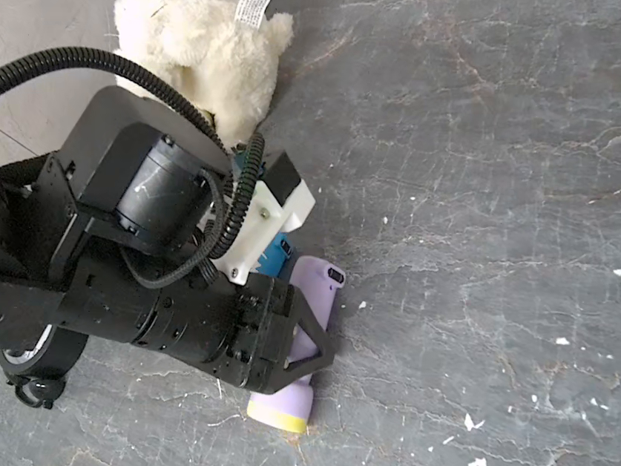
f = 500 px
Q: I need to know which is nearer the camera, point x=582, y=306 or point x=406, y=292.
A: point x=582, y=306
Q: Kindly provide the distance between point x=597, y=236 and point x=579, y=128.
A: around 8 centimetres
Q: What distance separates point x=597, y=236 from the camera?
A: around 34 centimetres
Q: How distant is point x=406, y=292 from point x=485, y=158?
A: around 11 centimetres
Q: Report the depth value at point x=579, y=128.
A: around 37 centimetres
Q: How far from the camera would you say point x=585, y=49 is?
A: around 40 centimetres
